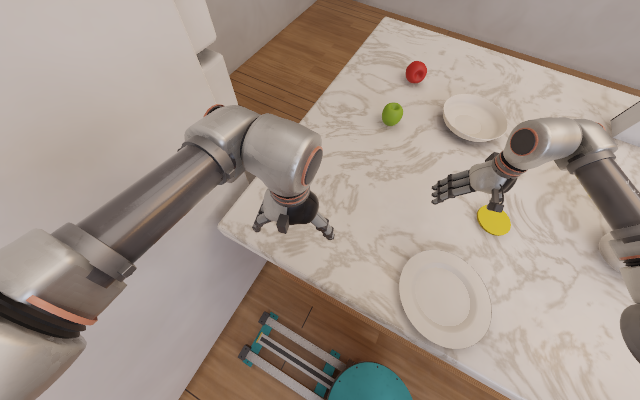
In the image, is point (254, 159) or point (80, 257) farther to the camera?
point (254, 159)

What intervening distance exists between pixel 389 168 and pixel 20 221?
894 mm

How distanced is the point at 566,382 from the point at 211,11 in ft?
9.833

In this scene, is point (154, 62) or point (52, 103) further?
point (154, 62)

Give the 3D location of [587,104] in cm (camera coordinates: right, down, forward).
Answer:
(127.3, -45.4, 111.2)

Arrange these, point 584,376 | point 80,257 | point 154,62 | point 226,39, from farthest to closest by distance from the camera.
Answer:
point 226,39, point 584,376, point 154,62, point 80,257

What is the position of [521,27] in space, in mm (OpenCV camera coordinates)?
(2455, -2102, 2847)

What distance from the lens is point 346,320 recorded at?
1.494 m

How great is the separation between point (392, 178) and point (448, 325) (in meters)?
0.483

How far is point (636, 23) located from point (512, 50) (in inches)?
39.40

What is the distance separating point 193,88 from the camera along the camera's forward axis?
1.638ft

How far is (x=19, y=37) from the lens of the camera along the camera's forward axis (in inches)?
10.50

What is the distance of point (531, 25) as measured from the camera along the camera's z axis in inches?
110.00

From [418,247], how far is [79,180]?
0.814 meters

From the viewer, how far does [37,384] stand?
0.134 meters

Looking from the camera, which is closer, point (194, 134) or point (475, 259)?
point (194, 134)

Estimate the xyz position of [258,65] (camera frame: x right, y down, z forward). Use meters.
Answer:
(-0.695, -1.521, 2.642)

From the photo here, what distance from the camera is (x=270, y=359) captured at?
54.27 inches

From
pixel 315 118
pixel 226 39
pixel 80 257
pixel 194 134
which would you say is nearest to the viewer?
pixel 80 257

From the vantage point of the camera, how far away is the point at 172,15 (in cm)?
40.0

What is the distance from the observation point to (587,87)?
46.22 inches

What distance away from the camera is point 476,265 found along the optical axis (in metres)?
0.724

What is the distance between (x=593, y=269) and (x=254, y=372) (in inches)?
62.35
